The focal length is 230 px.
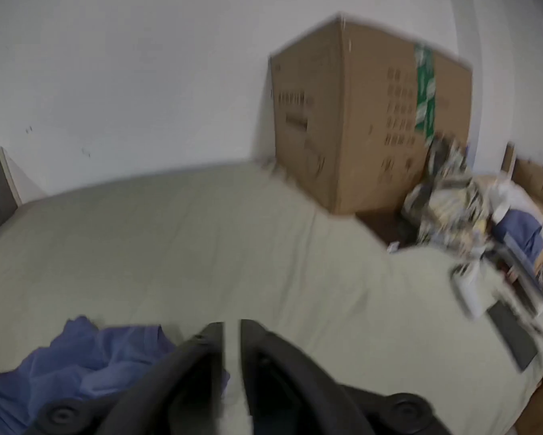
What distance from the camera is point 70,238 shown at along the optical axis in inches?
18.70

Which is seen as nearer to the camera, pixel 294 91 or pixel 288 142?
pixel 294 91

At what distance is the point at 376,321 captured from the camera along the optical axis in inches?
12.21

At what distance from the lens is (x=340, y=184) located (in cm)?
54.3

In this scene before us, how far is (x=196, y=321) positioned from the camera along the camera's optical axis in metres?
0.305

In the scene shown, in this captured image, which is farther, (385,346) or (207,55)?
(207,55)

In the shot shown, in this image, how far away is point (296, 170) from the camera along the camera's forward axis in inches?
31.43

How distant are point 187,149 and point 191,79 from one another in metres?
0.321

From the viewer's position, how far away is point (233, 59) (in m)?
0.823

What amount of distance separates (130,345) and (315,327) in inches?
9.96

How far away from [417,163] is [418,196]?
9.2cm

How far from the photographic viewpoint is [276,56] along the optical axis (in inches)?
30.67

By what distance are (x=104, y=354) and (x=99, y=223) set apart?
483 millimetres

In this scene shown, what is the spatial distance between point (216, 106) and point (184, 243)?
70.1 cm

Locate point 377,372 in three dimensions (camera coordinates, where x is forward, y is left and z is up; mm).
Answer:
(237, -149, -199)

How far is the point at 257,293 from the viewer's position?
14.20 inches

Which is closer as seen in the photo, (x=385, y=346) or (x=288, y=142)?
(x=385, y=346)

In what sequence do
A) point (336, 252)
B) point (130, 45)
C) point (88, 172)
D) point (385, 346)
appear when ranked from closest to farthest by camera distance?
point (385, 346)
point (336, 252)
point (130, 45)
point (88, 172)

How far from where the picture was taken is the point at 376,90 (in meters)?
0.440

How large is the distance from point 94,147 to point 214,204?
2.462ft

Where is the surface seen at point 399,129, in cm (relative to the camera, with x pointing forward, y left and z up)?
(49.6, -32.7, 21.9)

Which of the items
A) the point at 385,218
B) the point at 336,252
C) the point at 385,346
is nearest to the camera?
the point at 385,346

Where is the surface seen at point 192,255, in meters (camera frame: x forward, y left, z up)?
(0.443, 0.160, -0.077)
